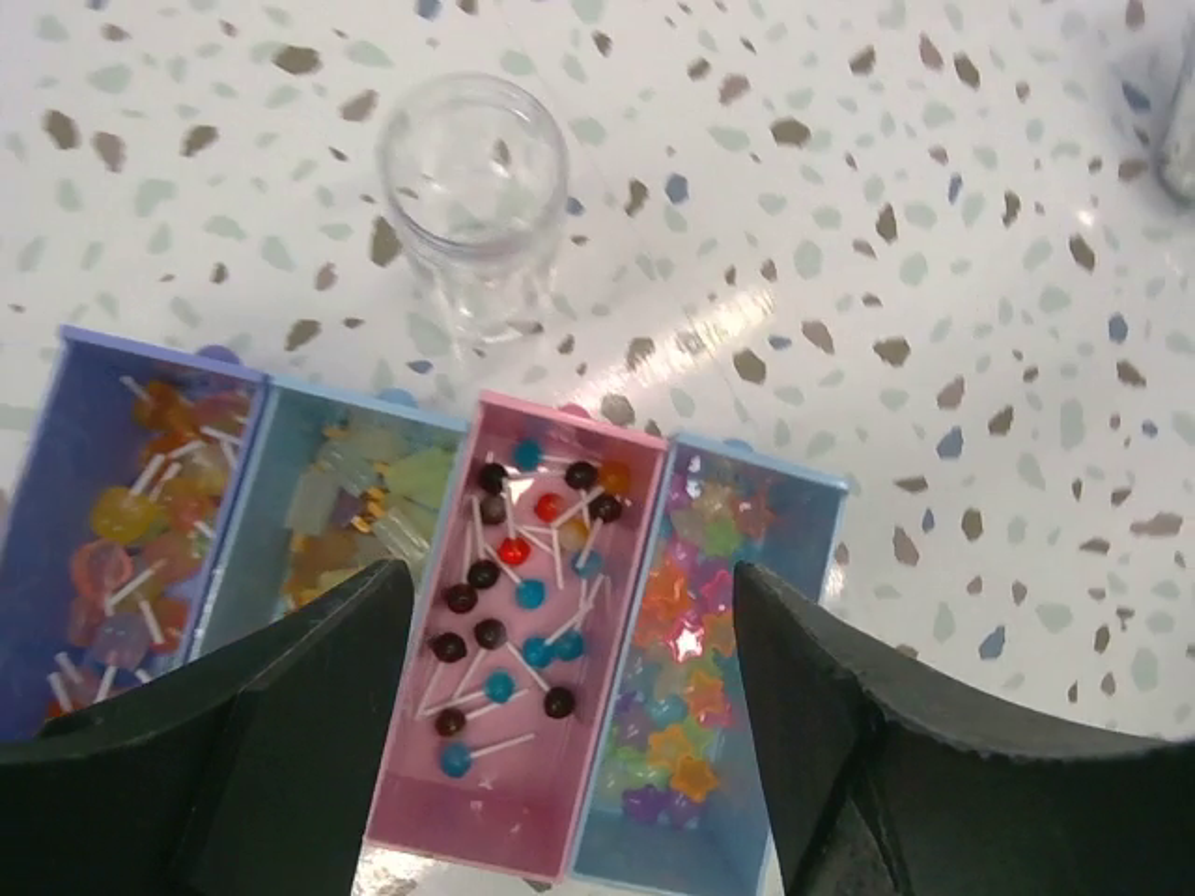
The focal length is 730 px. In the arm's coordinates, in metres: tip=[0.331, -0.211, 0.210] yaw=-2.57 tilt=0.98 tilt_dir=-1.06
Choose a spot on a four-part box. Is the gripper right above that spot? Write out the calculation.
Four-part box: at (47, 523)
Spot straight below the gripper: (547, 563)
Offset right in the picture: about -0.189 m
Offset up in the picture: about 0.013 m
Picture right, in the arm's axes = (cos(yaw), sin(yaw)) = (cos(-2.57), sin(-2.57)) = (-0.841, -0.541)
Picture up, in the arm's axes = (-sin(yaw), cos(yaw)) = (0.541, -0.841)
Move = offset right * picture right + offset up * picture up = -0.189 * (-0.841, -0.541) + 0.013 * (0.541, -0.841) = (0.166, 0.091) m
New position = tip + move = (0.331, -0.211) + (0.166, 0.091) = (0.497, -0.120) m
Distance to move = sqrt(0.166^2 + 0.091^2) = 0.189 m
Lined up (within 0.02 m)? 0.189 >= 0.02, so no
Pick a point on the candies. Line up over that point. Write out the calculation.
Candies: at (512, 551)
Spot straight below the gripper: (547, 563)
Offset right in the picture: about -0.016 m
Offset up in the picture: about 0.005 m
Picture right, in the arm's axes = (cos(yaw), sin(yaw)) = (cos(-2.57), sin(-2.57)) = (-0.841, -0.541)
Picture up, in the arm's axes = (-sin(yaw), cos(yaw)) = (0.541, -0.841)
Move = offset right * picture right + offset up * picture up = -0.016 * (-0.841, -0.541) + 0.005 * (0.541, -0.841) = (0.016, 0.004) m
New position = tip + move = (0.331, -0.211) + (0.016, 0.004) = (0.347, -0.207) m
Distance to move = sqrt(0.016^2 + 0.004^2) = 0.016 m
Lined up before moving (within 0.02 m)? 0.016 < 0.02, so yes
